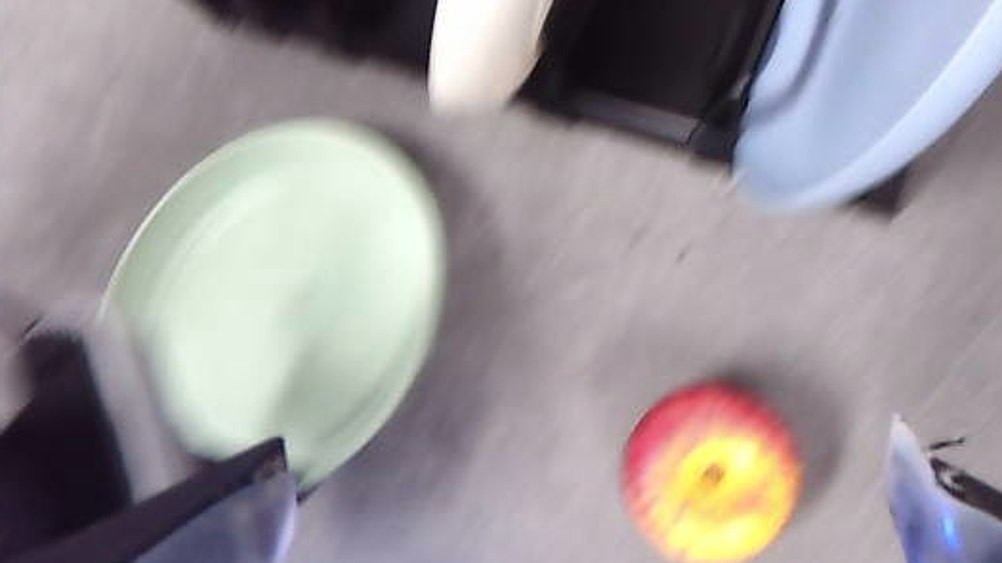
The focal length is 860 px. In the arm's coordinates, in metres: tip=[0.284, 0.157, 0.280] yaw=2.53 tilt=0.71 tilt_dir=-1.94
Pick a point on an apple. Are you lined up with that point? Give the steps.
Apple: pixel (712, 474)
Spot straight below the gripper: (709, 536)
Error right in the image ≈ 0.006 m
Error up in the image ≈ 0.020 m
Image right, in the arm's axes = (cos(yaw), sin(yaw)) = (cos(2.53), sin(2.53)) = (-0.819, 0.574)
Image up, in the arm's axes = (-sin(yaw), cos(yaw)) = (-0.574, -0.819)
Move = error right * image right + error up * image up = 0.006 * (-0.819, 0.574) + 0.020 * (-0.574, -0.819) = (-0.016, -0.013) m
Target = tip + move = (0.284, 0.157) + (-0.016, -0.013) = (0.268, 0.144) m
Length of the move = sqrt((-0.016)^2 + (-0.013)^2) = 0.021 m
Lined up (within 0.02 m)? 0.021 >= 0.02, so no
